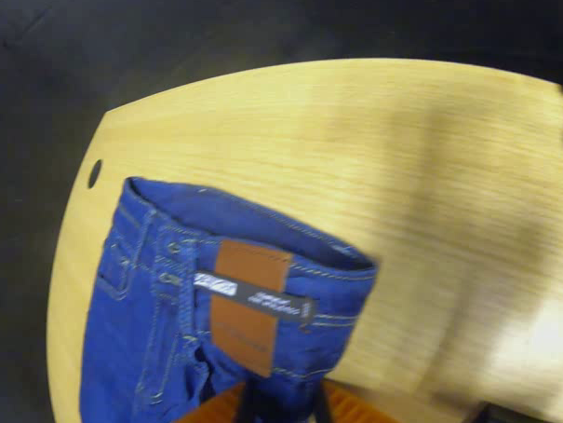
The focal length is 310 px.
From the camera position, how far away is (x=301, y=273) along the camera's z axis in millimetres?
136

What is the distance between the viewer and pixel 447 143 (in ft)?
0.463

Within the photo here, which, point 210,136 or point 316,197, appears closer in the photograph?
point 316,197

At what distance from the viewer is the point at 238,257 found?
158mm

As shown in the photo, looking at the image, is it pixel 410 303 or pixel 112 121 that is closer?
pixel 410 303

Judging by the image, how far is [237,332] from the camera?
146 mm

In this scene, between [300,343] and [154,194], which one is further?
[154,194]

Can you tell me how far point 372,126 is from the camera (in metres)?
0.172

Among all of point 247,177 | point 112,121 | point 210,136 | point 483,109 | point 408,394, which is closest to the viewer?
point 408,394

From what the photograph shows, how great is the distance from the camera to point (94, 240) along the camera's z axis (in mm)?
373

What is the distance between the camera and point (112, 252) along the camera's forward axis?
29.9cm

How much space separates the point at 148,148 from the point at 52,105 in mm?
368

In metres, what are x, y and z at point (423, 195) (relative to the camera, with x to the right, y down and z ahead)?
(0.073, -0.012, 0.142)

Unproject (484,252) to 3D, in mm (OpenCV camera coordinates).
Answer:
(95, 17, 115)

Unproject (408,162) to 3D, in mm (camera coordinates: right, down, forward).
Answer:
(69, -33, 152)

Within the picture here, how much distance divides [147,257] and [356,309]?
189 millimetres

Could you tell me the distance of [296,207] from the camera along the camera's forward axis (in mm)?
186

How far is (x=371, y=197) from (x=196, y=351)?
148 mm

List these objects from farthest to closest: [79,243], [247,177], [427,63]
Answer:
[79,243] → [247,177] → [427,63]

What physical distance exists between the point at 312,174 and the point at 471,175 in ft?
0.314

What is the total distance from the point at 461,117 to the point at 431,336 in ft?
0.436

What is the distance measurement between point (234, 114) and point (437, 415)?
292mm

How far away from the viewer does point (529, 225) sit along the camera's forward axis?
105mm
